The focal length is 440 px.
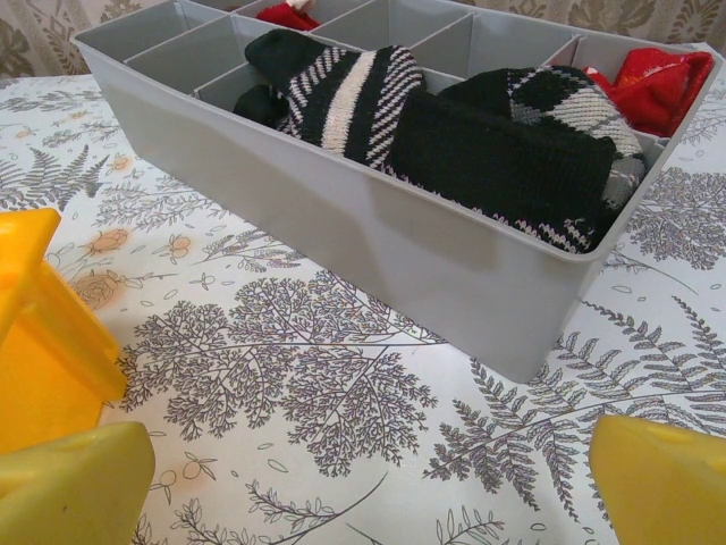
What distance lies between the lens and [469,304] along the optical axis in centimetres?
16.9

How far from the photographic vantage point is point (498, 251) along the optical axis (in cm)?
13.9

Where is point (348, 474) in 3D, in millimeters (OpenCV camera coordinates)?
(-7, 75, 164)

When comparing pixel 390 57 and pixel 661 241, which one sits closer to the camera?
pixel 390 57

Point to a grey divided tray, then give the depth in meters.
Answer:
(374,250), 0.186 meters

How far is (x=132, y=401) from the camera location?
0.189 metres

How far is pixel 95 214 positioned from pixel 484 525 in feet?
0.895

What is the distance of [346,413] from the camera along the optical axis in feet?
0.589

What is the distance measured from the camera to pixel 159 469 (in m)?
0.169

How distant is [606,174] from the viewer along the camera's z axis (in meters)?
0.131

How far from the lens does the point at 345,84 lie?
19.4 centimetres

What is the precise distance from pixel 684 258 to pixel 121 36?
0.350 meters

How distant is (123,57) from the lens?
280mm

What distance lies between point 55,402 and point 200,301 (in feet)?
0.258

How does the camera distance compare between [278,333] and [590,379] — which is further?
[278,333]

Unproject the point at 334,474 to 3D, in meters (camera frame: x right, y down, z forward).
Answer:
(-0.012, 0.075, 0.164)

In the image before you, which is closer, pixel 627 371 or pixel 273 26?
pixel 627 371

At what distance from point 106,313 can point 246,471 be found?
115 mm
